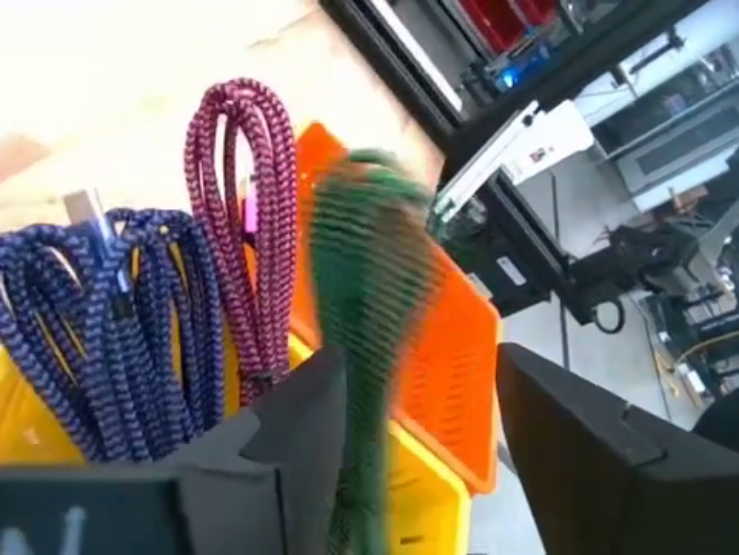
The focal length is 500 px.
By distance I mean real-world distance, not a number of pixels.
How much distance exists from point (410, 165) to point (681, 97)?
191.60 inches

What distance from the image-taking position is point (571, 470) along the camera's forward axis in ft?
0.238

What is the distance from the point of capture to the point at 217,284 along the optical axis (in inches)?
5.43

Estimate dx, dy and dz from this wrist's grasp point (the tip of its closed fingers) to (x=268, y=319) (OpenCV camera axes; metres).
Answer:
(-0.041, -0.008, 0.035)

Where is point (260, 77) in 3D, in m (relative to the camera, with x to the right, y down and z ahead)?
(-0.076, -0.141, 0.353)

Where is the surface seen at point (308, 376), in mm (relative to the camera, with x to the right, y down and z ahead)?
(-10, 17, 86)

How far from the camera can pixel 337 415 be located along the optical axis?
91 millimetres

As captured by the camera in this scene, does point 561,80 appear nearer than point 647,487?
No

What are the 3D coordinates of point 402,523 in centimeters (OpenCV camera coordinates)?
(1.3, 9.6, 19.3)

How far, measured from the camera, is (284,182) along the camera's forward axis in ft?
0.456

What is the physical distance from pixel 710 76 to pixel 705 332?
7.090 ft

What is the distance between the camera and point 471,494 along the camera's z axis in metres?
0.203

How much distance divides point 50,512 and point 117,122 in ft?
0.807

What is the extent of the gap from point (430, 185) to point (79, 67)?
0.317 m

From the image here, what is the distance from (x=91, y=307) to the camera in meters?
0.103

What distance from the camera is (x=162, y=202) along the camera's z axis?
0.240m

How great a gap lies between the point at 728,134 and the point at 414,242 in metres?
5.259

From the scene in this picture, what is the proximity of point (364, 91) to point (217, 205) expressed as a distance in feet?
1.212

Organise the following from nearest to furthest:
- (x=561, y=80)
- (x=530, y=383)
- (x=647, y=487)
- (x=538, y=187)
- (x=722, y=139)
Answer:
(x=647, y=487) → (x=530, y=383) → (x=561, y=80) → (x=538, y=187) → (x=722, y=139)

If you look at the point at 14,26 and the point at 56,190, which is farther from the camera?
the point at 14,26

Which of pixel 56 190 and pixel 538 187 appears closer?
pixel 56 190

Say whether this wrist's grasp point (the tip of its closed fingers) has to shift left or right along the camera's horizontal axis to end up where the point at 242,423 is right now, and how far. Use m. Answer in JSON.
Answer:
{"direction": "left", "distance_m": 0.030}

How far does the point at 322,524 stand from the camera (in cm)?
8.2

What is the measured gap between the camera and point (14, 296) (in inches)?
3.94

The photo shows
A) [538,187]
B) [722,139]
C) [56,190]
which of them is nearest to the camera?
[56,190]

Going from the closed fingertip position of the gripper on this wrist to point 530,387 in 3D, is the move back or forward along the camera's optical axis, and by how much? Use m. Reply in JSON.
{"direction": "back", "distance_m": 0.023}

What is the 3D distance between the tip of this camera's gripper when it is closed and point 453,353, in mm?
176
